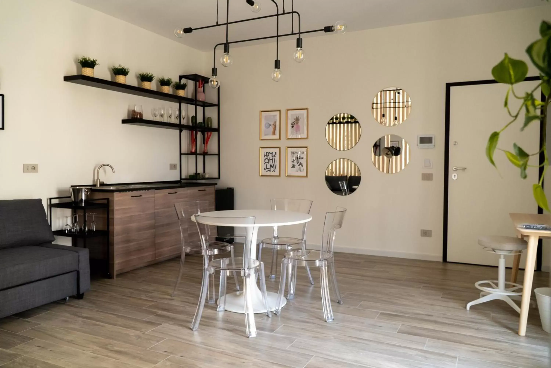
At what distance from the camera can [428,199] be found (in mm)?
5410

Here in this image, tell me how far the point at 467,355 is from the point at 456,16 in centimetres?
409

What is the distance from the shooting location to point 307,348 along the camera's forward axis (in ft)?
9.23

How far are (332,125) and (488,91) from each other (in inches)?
77.9

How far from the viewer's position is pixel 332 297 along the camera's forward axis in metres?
3.89

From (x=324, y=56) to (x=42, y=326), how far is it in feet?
15.3

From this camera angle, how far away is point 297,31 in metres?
5.82

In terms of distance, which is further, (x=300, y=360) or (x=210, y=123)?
(x=210, y=123)

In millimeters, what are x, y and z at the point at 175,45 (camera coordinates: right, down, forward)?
(-1486, -2056, 6262)

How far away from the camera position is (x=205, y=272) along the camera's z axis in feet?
10.6

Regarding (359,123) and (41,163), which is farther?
(359,123)

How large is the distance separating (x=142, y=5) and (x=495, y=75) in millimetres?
5007

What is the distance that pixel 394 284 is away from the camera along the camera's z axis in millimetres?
4336

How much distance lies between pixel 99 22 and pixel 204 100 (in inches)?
74.2

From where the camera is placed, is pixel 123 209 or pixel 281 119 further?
pixel 281 119

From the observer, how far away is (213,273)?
10.7ft

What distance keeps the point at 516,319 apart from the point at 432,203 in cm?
219

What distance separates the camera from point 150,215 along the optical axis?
4961mm

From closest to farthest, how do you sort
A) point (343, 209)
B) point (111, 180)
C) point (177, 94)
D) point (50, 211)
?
point (343, 209) → point (50, 211) → point (111, 180) → point (177, 94)

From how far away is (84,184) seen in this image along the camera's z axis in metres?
4.84

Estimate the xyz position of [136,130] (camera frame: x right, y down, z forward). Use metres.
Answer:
(-1.83, -0.70, 5.56)

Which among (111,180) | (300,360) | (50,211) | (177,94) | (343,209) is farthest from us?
(177,94)

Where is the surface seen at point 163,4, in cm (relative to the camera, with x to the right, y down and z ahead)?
(-127, -204, 481)
